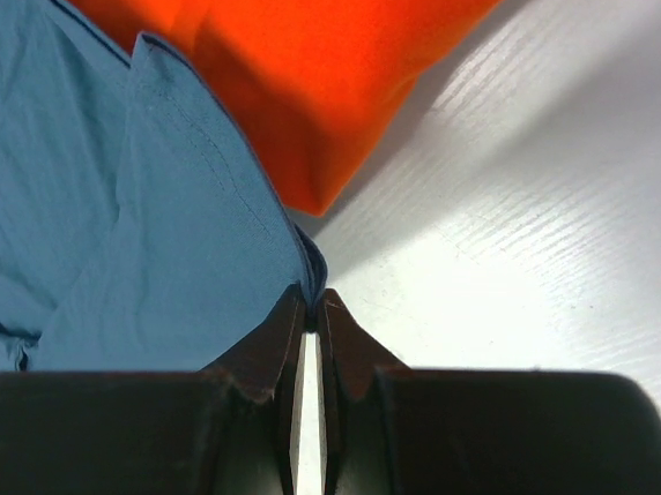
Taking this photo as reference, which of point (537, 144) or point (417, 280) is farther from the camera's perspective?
point (417, 280)

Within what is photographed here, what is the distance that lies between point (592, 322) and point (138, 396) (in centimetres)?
20.0

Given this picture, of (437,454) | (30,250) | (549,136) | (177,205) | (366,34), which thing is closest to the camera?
(437,454)

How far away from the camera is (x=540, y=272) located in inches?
7.50

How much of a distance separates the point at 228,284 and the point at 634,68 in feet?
0.654

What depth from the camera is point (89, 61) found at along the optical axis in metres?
0.237

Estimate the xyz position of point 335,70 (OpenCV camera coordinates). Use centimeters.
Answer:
(0.2, -6.0, 15.3)

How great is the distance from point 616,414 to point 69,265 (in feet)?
1.319

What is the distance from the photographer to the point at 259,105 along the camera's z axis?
0.644ft

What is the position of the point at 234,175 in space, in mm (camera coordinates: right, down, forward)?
(-42, -31, 197)

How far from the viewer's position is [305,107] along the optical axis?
0.552 feet

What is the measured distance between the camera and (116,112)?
26.6 cm

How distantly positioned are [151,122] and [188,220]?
0.054 metres

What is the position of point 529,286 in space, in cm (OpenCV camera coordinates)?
(8.5, 1.7, 19.5)

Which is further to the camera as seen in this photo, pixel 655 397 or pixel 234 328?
pixel 234 328

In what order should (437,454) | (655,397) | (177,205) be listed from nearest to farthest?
(437,454), (655,397), (177,205)

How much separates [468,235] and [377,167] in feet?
0.163

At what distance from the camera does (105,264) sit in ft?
1.076

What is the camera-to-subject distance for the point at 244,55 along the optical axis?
19.1cm

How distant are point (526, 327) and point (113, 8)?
0.822 feet

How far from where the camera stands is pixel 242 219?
21.4 centimetres

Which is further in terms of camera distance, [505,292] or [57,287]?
[57,287]

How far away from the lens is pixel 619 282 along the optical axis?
0.584 ft
